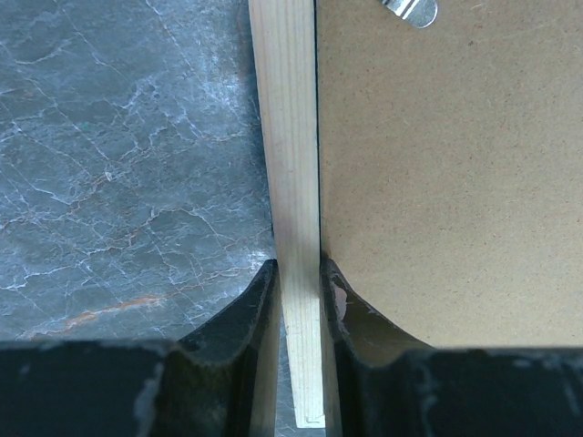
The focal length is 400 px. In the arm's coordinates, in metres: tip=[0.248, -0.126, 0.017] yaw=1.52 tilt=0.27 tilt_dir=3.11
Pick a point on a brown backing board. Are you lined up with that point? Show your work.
Brown backing board: pixel (501, 117)
Where the gripper would land: (300, 268)
Error right in the picture ≈ 0.064 m
Error up in the picture ≈ 0.056 m
Picture right, in the arm's axes = (cos(yaw), sin(yaw)) = (cos(1.52), sin(1.52)) = (0.051, 0.999)
Picture up, in the arm's axes = (-sin(yaw), cos(yaw)) = (-0.999, 0.051)
Move = error right * picture right + error up * picture up = 0.064 * (0.051, 0.999) + 0.056 * (-0.999, 0.051) = (-0.053, 0.067) m
Goal = tip + move = (0.248, -0.126) + (-0.053, 0.067) = (0.195, -0.059) m
Distance to move = sqrt((-0.053)^2 + 0.067^2) = 0.085 m
Lined up (within 0.02 m)? 0.085 >= 0.02, so no
